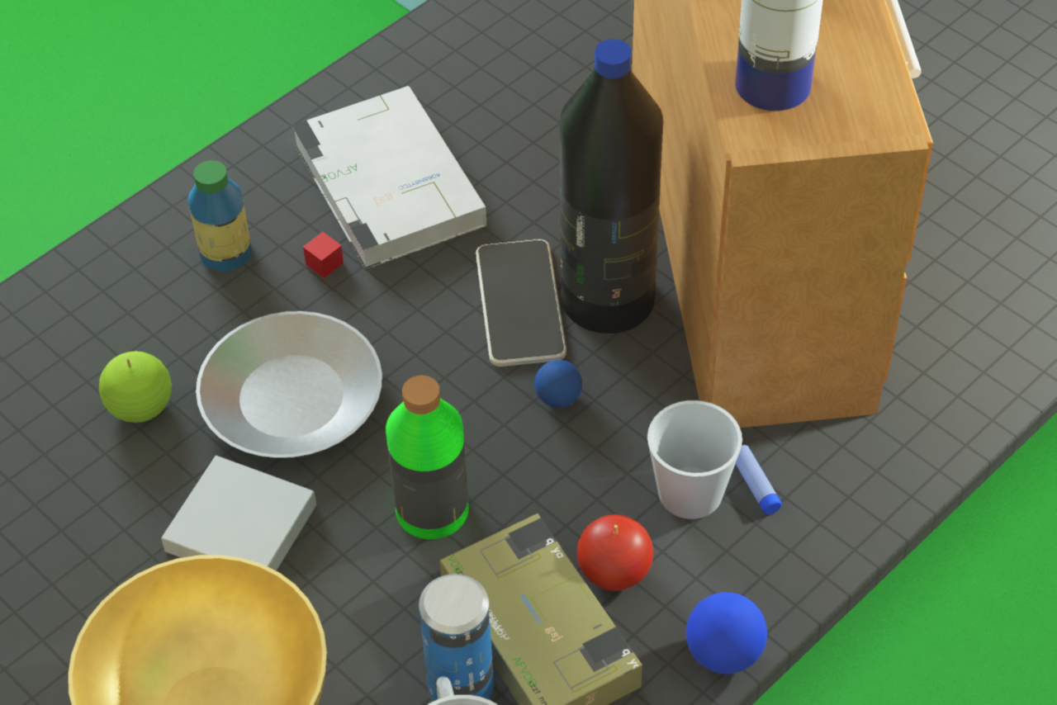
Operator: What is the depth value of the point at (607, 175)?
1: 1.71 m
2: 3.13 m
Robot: 1
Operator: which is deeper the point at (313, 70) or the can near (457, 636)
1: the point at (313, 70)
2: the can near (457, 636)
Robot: 1
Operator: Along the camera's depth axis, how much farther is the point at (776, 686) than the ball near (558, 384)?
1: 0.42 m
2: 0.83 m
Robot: 2
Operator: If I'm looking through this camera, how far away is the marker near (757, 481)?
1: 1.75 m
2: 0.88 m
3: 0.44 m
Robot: 1
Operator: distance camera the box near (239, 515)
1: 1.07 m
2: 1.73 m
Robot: 2
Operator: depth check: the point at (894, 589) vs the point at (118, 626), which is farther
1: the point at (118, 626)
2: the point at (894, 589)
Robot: 2
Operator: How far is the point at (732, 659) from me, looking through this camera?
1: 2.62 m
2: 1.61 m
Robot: 2
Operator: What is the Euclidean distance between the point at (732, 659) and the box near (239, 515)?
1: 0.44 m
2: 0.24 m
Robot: 1
